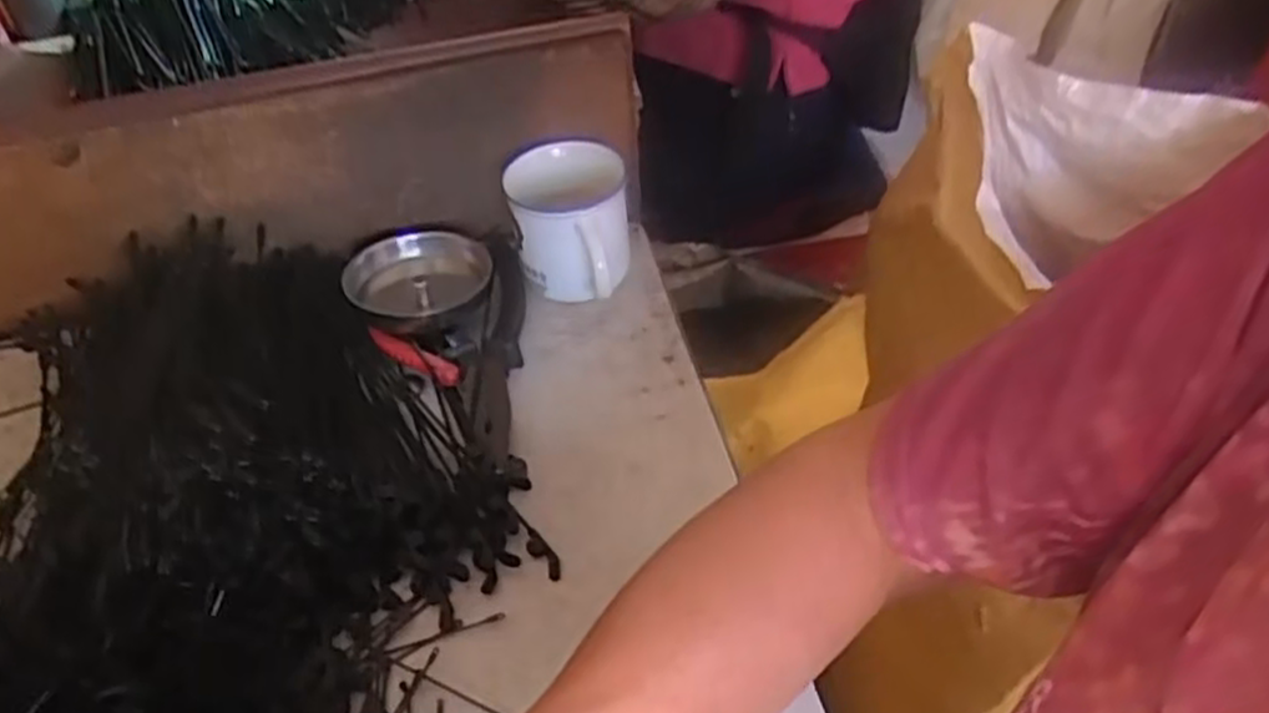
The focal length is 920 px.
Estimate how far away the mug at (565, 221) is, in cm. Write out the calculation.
Opposite edges: (565, 140), (565, 303)
Actual size ~ 9.0 cm
Size in the image = 303 - 140 = 163 px
Depth = focal length * actual size / size in the image = 920 * 9.0 / 163 = 50.8 cm
